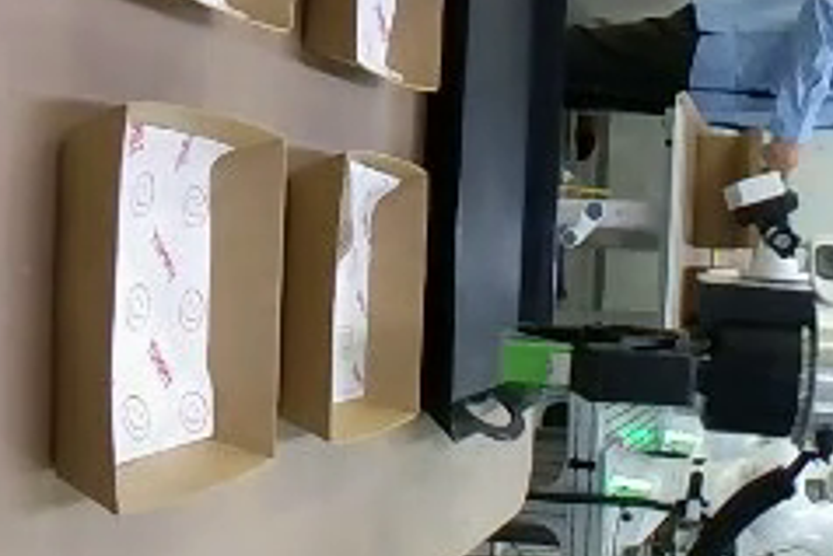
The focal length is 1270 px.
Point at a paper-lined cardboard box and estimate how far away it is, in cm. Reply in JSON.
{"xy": [232, 211], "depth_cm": 53.5}
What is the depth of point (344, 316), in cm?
69.8
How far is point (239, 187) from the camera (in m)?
0.535
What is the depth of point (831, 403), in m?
0.677
